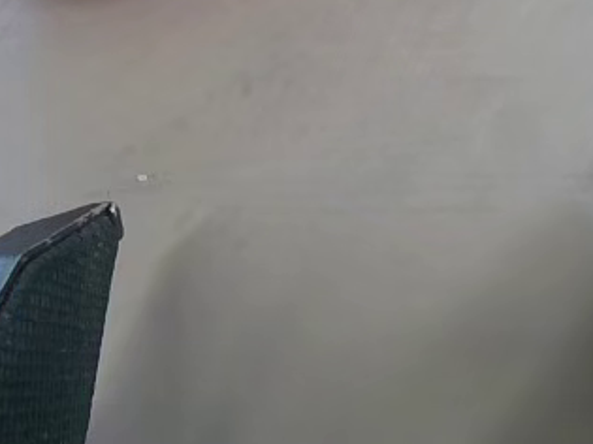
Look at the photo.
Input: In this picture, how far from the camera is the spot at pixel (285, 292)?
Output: 11.1 centimeters
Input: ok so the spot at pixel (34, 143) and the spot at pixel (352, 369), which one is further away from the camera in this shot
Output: The spot at pixel (34, 143)
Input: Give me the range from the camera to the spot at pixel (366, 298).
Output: 10.7 centimeters
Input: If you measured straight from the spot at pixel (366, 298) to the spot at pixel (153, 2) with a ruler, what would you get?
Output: 9.5 centimeters
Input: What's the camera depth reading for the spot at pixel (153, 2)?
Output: 16.7 centimeters
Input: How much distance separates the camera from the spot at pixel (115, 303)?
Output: 11.9 centimeters
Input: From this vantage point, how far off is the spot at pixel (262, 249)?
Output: 11.7 centimeters
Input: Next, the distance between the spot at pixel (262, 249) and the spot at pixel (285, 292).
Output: 0.9 centimeters
